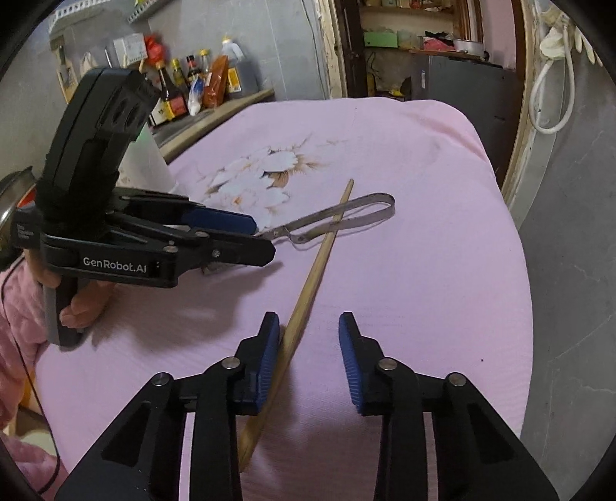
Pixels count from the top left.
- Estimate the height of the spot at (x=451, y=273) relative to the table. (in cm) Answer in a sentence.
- It's 0.0 cm up.
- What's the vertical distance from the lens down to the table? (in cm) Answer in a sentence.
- The camera is at 12.0 cm.
